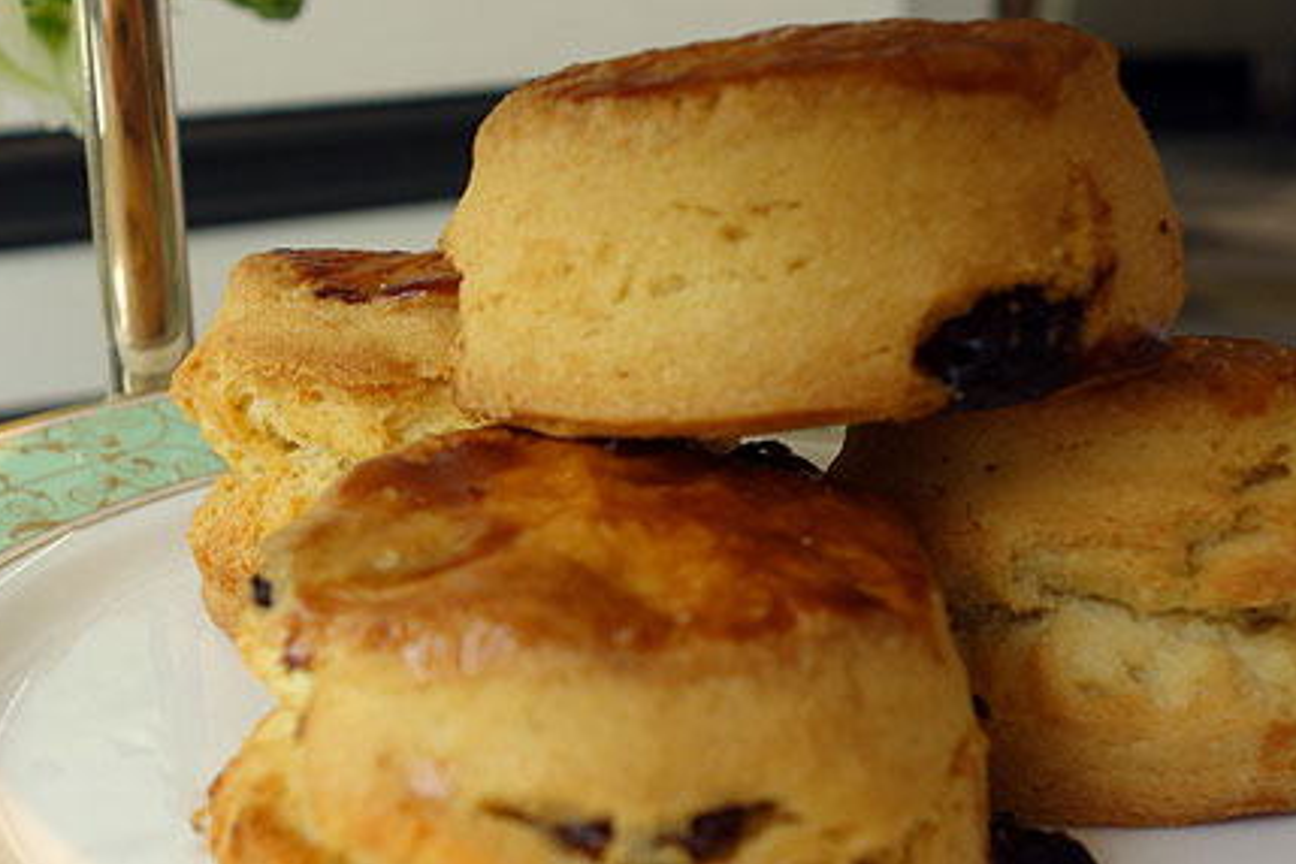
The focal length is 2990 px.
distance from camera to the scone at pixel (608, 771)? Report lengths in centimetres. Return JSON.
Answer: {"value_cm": 22.0}
